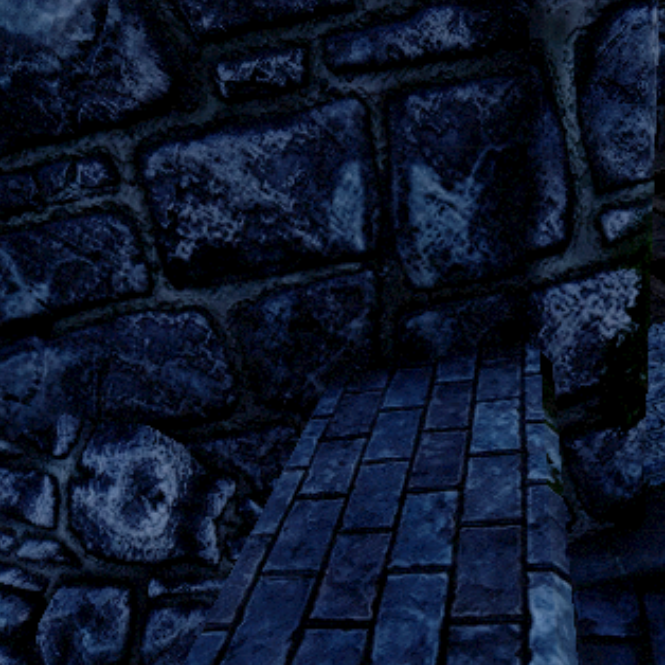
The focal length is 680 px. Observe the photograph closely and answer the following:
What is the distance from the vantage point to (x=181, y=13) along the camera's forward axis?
2.57 meters

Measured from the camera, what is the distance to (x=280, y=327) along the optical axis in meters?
2.96

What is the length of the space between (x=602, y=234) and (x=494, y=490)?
119cm

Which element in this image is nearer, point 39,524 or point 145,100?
point 145,100

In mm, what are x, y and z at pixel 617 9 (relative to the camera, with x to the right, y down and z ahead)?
(949, -1031, 2406)

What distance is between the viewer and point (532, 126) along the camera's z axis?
268 cm

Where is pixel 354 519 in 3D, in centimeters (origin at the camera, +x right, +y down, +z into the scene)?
(7, 59, 203)

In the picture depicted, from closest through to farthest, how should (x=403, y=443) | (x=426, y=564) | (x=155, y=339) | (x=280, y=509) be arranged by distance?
(x=426, y=564), (x=280, y=509), (x=403, y=443), (x=155, y=339)

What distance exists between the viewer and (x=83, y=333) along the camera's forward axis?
295 cm

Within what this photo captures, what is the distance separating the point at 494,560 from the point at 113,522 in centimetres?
186

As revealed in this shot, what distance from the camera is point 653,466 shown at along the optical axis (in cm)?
345

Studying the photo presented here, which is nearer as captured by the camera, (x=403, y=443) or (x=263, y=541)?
(x=263, y=541)

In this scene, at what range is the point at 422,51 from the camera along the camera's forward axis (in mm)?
2627

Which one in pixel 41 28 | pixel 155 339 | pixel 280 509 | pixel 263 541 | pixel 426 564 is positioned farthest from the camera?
pixel 155 339

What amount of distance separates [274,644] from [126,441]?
165 cm

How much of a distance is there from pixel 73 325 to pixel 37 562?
1080 mm

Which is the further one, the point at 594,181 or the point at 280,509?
the point at 594,181

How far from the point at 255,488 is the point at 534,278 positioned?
1.61m

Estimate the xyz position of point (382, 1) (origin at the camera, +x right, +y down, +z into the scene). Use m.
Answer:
(0.18, -1.10, 2.57)

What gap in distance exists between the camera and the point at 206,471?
10.3ft

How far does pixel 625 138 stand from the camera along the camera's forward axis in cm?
254

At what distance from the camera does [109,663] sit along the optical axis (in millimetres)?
2937

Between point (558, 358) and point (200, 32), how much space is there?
71.1 inches
